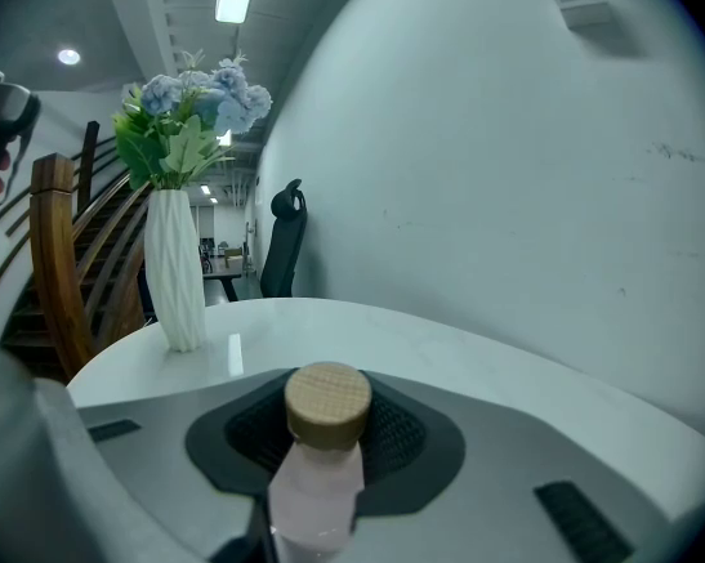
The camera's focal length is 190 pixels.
distance camera the tall white ribbed vase
Answer in a sentence.
Answer:
The tall white ribbed vase appears at a camera distance of 17.7 cm.
Which would the camera see as farther away: point column 228, row 338 or point column 321, row 289? Answer in a sentence.
Answer:
Between point column 228, row 338 and point column 321, row 289, the object deeper in the scene is point column 321, row 289.
